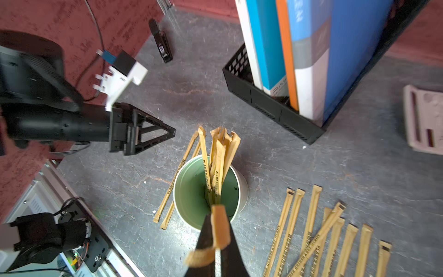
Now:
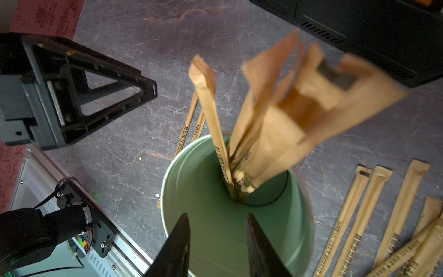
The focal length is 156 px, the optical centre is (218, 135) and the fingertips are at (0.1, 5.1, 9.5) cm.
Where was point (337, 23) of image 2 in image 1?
[270, 110]
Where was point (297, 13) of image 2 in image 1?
[252, 102]
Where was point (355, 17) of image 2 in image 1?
[276, 109]
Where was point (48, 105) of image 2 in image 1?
[134, 136]
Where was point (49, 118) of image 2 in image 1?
[132, 141]
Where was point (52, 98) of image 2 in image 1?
[136, 133]
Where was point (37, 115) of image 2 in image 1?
[128, 139]
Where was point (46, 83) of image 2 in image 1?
[136, 127]
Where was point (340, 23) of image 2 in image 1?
[271, 110]
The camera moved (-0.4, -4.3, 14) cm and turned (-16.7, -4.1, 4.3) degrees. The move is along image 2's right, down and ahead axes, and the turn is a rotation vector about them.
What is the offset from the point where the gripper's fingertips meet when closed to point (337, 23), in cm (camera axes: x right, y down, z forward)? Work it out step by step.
Match in image 1: (270, 110)
Lens distortion: small
Corrected for the turn = (270, 110) rotated by (16.7, 4.1, -4.3) degrees = (285, 53)
Shift in x = 285 - 337 = -52 px
Pixels from centre = 285 - 218 = 67 px
Depth = (focal length · move right - pixels from centre · move ahead) / shift = (156 · (-0.4) - 67 · 14) / (-52) = (-62.4 - 938) / (-52) = -1000.4 / (-52) = 19.2 cm
Right of the camera ≈ 14.7 cm
Down from the camera ≈ -12.9 cm
Offset = (right, down, depth) - fingertips = (14.7, -12.9, 19.2) - (0.1, 5.1, 9.5) = (14.6, -18.0, 9.7) cm
Between the fingers? no
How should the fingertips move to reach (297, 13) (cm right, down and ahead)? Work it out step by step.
Match in image 1: (252, 102)
Lens distortion: small
Corrected for the turn = (252, 102) rotated by (16.7, 4.1, -4.3) degrees = (264, 45)
Shift in x = 264 - 297 = -33 px
Pixels from centre = 264 - 218 = 46 px
Depth = (focal length · move right - pixels from centre · move ahead) / shift = (156 · (-0.4) - 46 · 14) / (-33) = (-62.4 - 644) / (-33) = -706.4 / (-33) = 21.4 cm
Right of the camera ≈ 10.9 cm
Down from the camera ≈ -15.6 cm
Offset = (right, down, depth) - fingertips = (10.9, -15.6, 21.4) - (0.1, 5.1, 9.5) = (10.8, -20.7, 11.9) cm
Between the fingers? no
